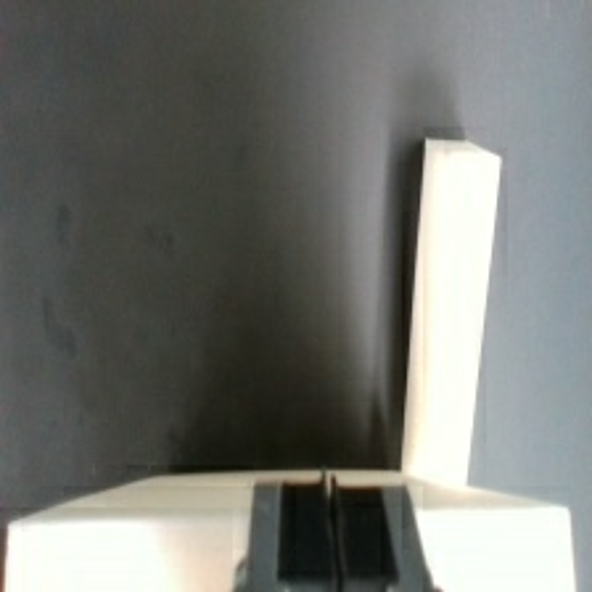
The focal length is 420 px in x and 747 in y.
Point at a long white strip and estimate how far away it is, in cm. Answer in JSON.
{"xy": [461, 181], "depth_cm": 17.0}
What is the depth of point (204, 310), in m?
0.20
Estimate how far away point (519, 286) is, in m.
0.21
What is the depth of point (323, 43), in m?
0.18
